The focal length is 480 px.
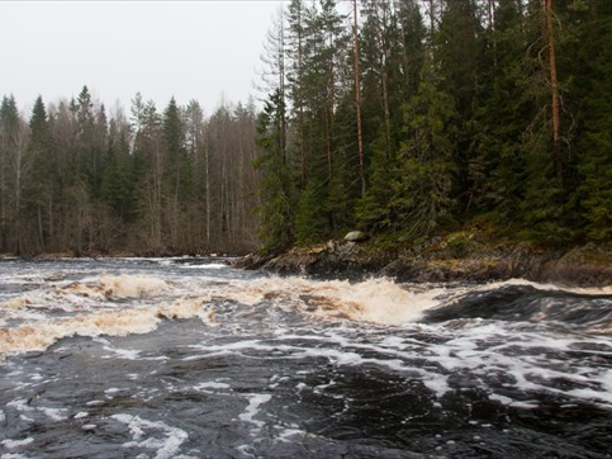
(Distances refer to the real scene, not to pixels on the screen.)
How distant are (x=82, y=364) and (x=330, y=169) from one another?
24717 mm

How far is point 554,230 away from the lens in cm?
1695

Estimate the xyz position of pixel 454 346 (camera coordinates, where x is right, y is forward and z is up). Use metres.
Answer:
(2.52, 8.32, -2.00)

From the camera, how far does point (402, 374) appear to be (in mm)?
6868

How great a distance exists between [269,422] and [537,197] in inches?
634

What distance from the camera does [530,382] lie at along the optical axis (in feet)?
21.1

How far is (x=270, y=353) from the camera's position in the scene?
8168 mm

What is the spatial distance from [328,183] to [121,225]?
32.3 metres

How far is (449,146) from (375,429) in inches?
776

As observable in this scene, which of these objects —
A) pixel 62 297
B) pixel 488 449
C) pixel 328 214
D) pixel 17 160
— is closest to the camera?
pixel 488 449

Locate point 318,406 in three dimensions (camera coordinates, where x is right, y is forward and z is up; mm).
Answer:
(145, 5673, -2081)

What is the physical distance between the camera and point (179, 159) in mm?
56173

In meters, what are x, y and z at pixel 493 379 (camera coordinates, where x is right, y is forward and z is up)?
(2.51, 6.57, -2.01)

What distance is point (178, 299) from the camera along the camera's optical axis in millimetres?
13748

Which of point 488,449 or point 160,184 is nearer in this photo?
point 488,449

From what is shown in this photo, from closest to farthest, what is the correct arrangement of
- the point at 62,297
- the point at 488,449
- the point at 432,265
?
the point at 488,449 → the point at 62,297 → the point at 432,265

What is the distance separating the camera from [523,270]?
17362mm

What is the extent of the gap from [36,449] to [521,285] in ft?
37.5

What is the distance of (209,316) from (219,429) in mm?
6728

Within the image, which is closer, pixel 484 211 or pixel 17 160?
pixel 484 211

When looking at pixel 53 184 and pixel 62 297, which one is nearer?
pixel 62 297

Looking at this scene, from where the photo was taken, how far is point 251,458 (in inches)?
173

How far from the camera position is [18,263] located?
118 feet
